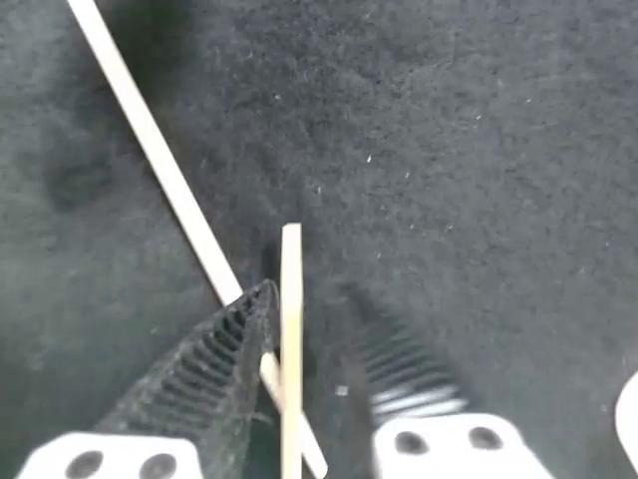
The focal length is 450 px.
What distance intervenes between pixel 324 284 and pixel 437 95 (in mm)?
71

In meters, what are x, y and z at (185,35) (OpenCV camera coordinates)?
(-0.041, -0.059, 0.130)

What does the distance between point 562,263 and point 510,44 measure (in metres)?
0.08

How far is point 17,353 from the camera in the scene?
12.5cm

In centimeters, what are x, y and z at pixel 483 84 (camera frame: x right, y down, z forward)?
(5.1, -5.1, 14.9)

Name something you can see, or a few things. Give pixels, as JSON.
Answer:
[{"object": "held chopstick", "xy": [290, 330]}]

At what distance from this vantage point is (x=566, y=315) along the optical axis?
0.16 metres

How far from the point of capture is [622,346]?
164 mm

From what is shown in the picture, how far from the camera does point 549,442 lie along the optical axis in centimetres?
16.3

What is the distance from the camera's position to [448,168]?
149 millimetres

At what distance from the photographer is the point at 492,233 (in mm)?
154

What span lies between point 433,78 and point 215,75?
6.8cm

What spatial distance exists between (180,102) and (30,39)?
4.2cm

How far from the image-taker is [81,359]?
0.13m

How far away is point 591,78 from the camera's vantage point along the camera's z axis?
158 millimetres
